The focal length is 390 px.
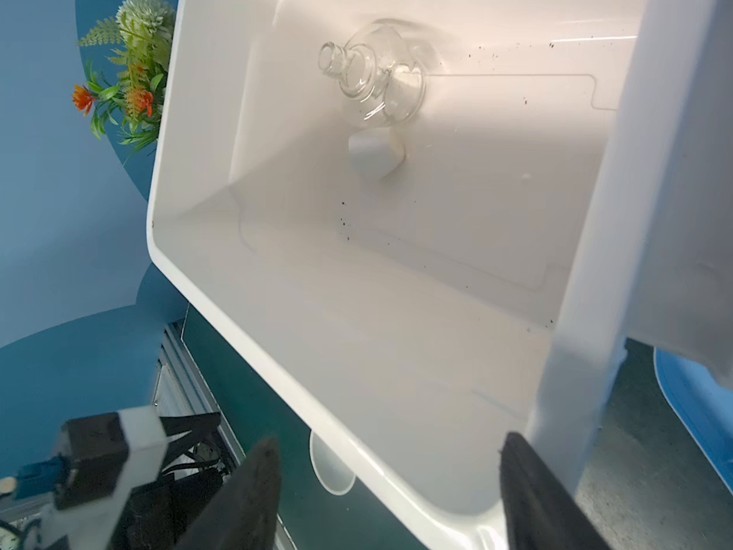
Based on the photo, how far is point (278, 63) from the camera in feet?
1.043

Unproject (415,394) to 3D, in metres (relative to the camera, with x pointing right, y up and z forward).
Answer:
(0.022, -0.047, 0.175)

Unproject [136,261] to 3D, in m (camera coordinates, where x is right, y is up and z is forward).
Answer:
(-0.380, 0.026, 0.670)

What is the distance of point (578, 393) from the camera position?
0.095m

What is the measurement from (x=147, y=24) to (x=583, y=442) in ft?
1.661

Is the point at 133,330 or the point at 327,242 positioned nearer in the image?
the point at 327,242

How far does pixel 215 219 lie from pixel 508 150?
238 mm

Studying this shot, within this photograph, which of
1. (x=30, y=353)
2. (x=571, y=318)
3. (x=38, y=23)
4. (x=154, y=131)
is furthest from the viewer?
(x=30, y=353)

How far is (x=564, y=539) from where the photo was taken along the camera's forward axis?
67 millimetres

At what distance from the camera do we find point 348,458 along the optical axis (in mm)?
150

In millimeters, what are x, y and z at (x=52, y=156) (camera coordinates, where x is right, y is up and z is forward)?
(-427, 153, 540)

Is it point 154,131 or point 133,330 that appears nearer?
point 154,131

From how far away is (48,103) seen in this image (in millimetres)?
509

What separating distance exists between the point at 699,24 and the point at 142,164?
0.679 m

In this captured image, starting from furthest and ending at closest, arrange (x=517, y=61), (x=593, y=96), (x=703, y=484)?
(x=517, y=61)
(x=593, y=96)
(x=703, y=484)

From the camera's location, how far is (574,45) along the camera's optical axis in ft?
0.786

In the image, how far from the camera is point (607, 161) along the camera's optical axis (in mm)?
88

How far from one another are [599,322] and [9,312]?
2.511ft

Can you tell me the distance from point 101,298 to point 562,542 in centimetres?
75.7

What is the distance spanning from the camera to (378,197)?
36.4cm

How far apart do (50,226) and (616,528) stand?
2.351 feet

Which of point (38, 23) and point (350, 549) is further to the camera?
point (38, 23)

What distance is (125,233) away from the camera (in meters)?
0.641
